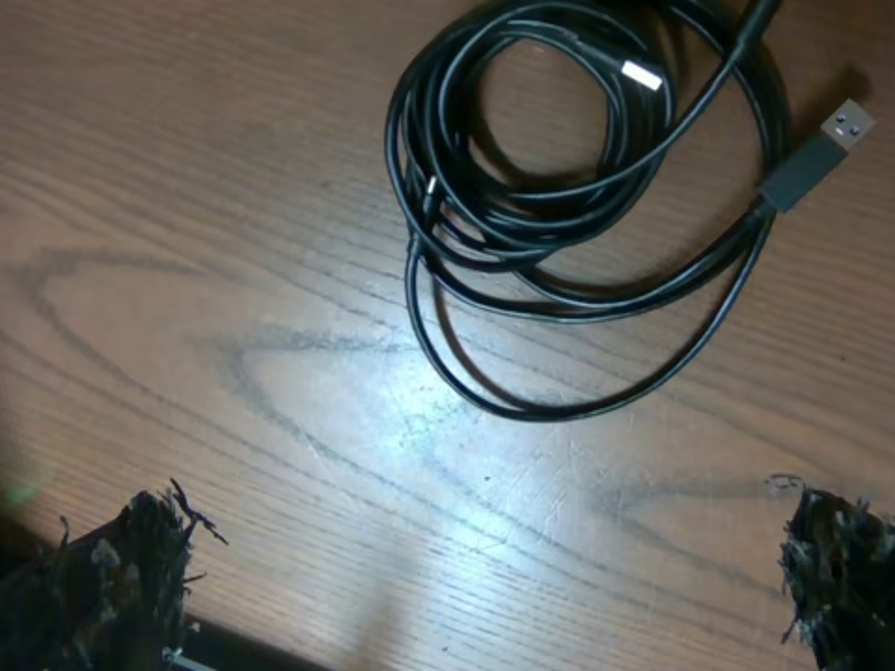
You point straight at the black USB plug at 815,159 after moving 11.5 cm right and 4.0 cm up.
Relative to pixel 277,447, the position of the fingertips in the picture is lower.
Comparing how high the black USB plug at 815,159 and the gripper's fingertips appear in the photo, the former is higher.
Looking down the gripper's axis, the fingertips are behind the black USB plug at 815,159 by 13.8 cm.
